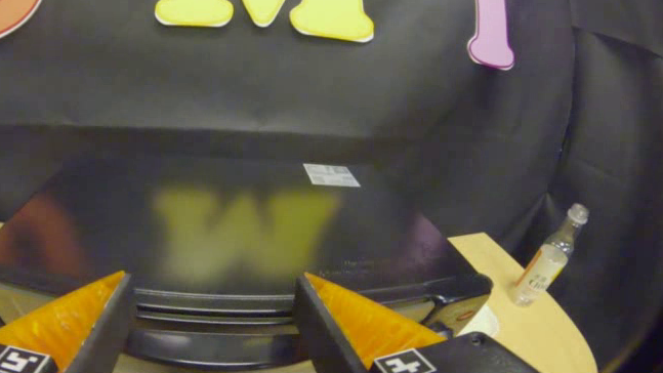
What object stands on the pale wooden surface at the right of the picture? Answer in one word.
Bottle

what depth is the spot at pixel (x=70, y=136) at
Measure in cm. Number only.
36.6

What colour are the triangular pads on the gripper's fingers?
Orange

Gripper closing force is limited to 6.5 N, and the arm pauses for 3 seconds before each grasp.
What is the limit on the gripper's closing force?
6.5 N

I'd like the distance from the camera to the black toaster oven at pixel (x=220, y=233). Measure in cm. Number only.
20.0

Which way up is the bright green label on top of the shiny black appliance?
The label is white, not green.

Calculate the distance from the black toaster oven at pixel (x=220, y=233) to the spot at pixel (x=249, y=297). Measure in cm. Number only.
6.2

